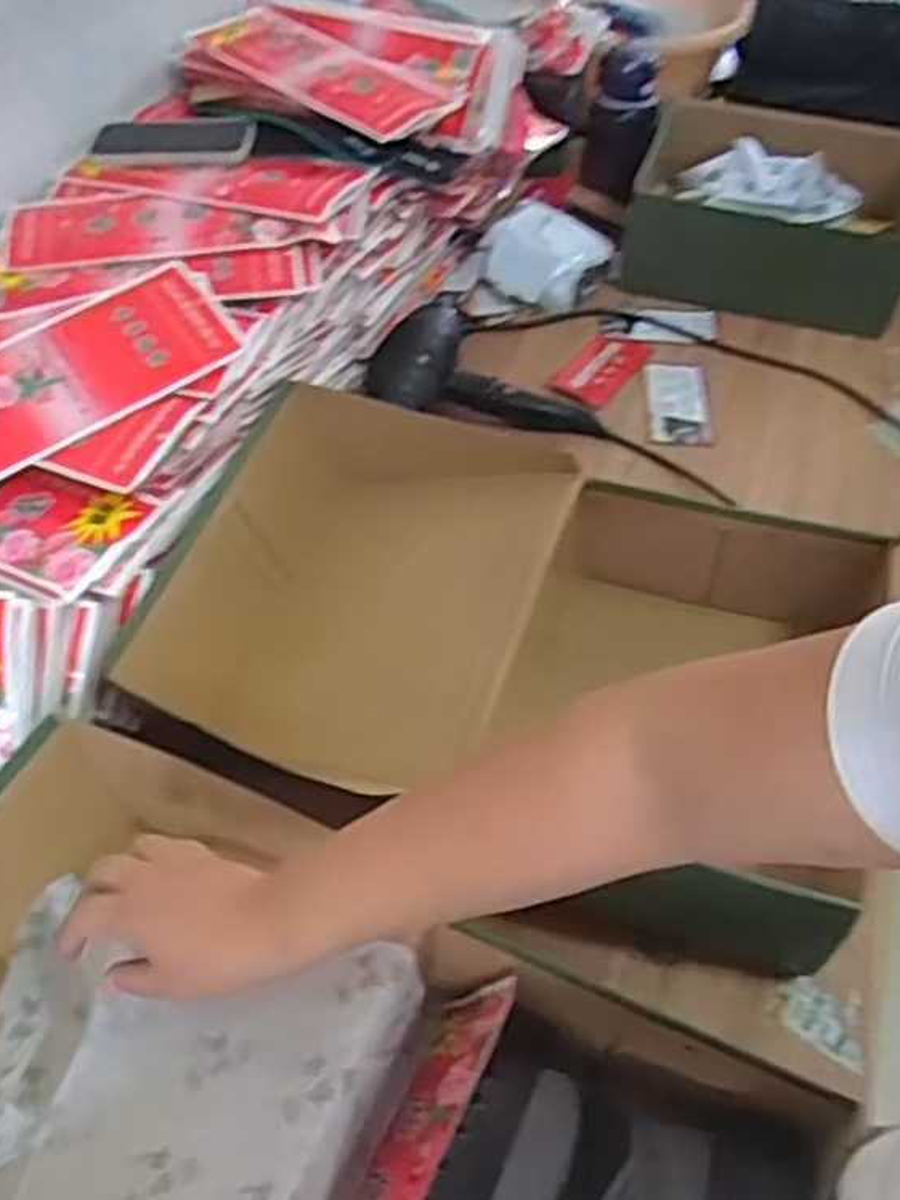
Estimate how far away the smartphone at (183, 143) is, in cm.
96.5
